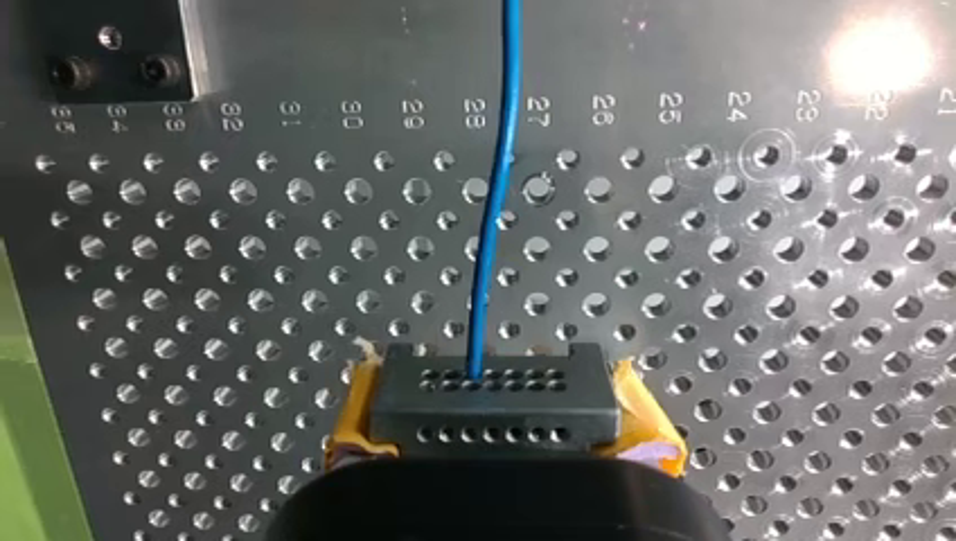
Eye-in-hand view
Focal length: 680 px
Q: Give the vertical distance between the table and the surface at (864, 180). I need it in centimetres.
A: 0.0 cm
